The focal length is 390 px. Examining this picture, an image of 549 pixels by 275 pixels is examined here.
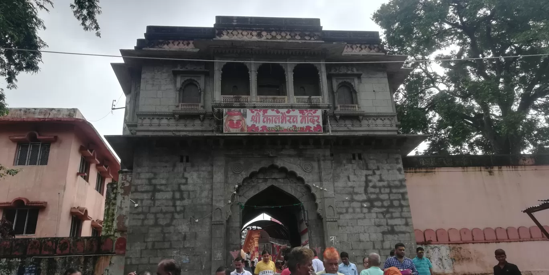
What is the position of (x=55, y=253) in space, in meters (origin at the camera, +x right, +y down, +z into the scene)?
(-6.97, 3.68, 12.48)

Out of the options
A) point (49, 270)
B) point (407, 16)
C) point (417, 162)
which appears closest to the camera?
point (49, 270)

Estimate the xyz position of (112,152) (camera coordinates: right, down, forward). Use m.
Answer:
(-9.04, 0.86, 21.77)

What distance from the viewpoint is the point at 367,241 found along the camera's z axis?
12680mm

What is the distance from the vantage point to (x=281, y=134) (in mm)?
13148

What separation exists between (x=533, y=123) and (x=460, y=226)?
734 centimetres

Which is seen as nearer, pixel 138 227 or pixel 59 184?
pixel 138 227

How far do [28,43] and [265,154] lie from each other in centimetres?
810

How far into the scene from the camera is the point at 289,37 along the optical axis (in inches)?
565

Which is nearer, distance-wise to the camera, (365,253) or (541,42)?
(365,253)

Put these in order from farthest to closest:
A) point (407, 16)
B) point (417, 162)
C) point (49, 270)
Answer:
point (407, 16)
point (417, 162)
point (49, 270)

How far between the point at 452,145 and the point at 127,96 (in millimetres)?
16235

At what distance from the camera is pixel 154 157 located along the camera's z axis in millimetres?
13180

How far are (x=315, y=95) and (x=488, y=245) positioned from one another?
8.11m

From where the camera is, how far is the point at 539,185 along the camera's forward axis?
1493 centimetres

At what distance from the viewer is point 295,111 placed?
44.5ft

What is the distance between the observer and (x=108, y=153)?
69.8 feet

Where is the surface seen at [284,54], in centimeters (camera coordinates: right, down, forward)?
(38, -305, 1440)

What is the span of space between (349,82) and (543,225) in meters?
8.76

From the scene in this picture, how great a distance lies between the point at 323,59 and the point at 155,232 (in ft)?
27.5

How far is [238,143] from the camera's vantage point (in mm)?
13469

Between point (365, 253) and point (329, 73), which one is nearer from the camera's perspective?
point (365, 253)

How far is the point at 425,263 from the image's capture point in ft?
28.0
